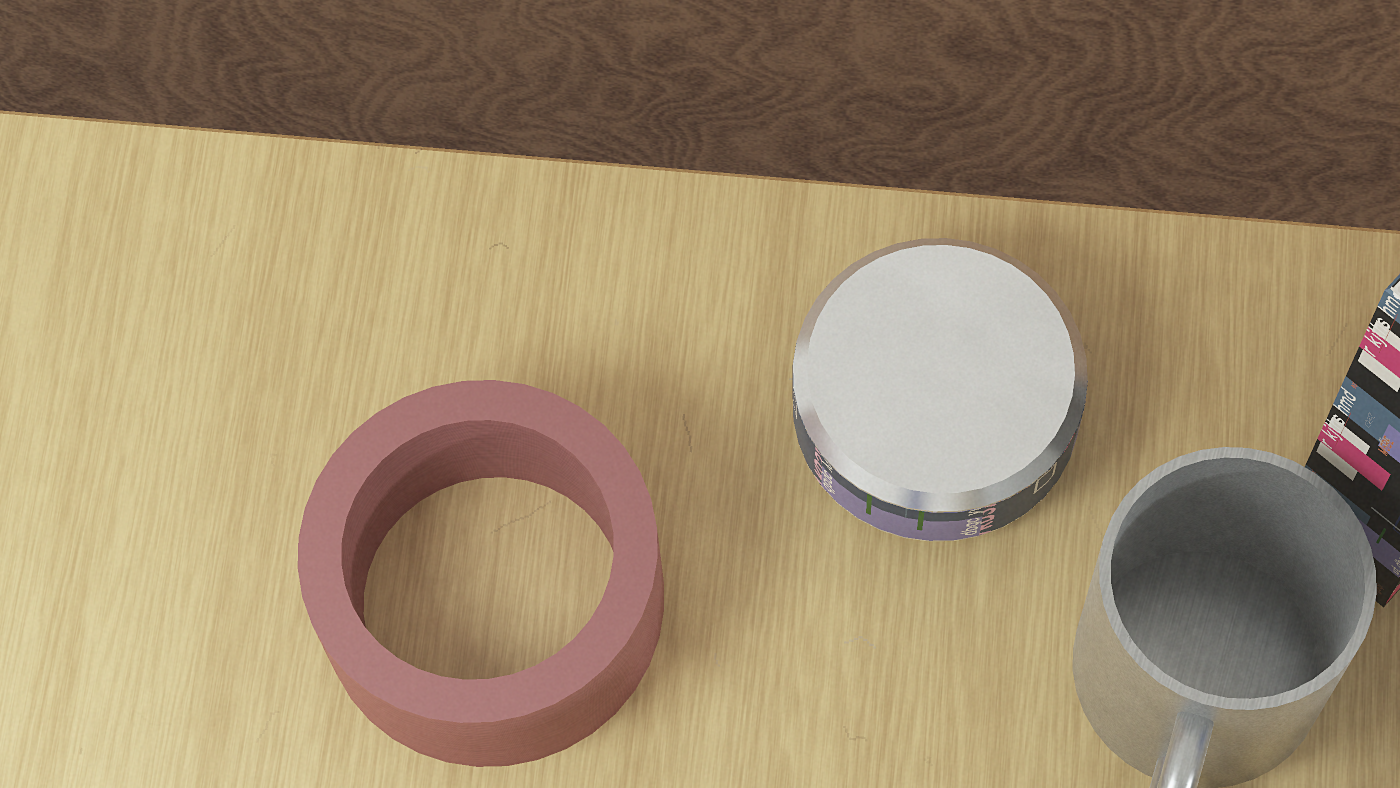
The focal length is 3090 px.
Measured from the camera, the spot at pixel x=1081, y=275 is 93 cm away.
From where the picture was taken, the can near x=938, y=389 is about 89 cm away.
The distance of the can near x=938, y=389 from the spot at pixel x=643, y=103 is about 51 cm.
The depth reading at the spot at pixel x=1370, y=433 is 81 cm.
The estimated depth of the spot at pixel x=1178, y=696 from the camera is 80 cm.
